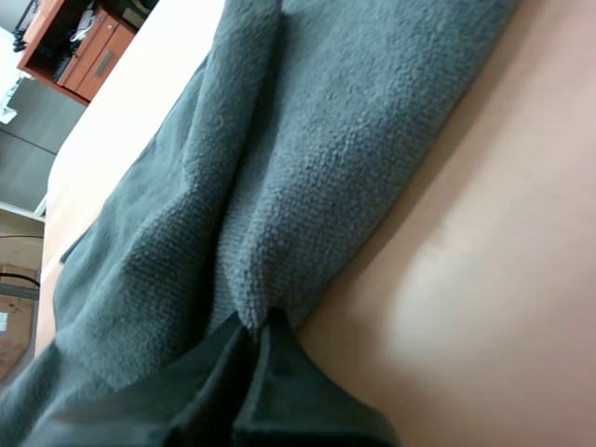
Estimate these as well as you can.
Between the spot at pixel [186, 72] and the spot at pixel [322, 121], the nearer to the camera turns out to be the spot at pixel [322, 121].
Along the viewing axis, the spot at pixel [306, 74] lies beyond the spot at pixel [290, 267] by 30 millimeters.
The 3D distance between the spot at pixel [361, 338] and the spot at pixel [31, 182] comes to 3413 millimeters.
From the lens, the spot at pixel [31, 182] is about 2763 millimeters away.
